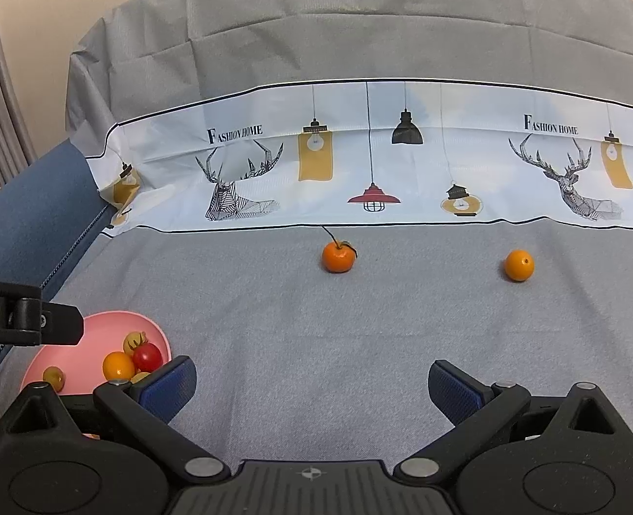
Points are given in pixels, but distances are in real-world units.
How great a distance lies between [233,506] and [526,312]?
1.313 ft

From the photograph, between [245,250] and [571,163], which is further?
[571,163]

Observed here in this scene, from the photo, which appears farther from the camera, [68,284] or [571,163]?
[571,163]

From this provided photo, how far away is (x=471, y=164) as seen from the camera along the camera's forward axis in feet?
1.955

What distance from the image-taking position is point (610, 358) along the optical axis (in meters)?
0.281

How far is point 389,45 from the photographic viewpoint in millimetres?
557

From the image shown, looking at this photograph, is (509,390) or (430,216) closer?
(509,390)

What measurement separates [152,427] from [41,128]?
46.94 inches

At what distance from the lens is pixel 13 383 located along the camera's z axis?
0.306 metres

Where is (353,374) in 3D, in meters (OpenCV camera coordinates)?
(0.034, 0.108, 0.327)

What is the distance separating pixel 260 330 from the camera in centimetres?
38.5

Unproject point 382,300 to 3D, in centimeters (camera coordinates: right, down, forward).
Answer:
(7.4, 4.7, 40.1)

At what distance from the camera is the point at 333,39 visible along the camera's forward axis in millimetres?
550

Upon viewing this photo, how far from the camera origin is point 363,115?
0.615m

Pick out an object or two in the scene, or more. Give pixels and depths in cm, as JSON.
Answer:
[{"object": "small orange", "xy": [518, 264], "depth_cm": 39.0}, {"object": "stemmed mandarin", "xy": [339, 257], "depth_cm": 43.8}]

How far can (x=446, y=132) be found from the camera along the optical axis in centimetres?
61.9

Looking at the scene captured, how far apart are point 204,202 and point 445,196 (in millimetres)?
402

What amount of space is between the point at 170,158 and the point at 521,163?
2.178 ft
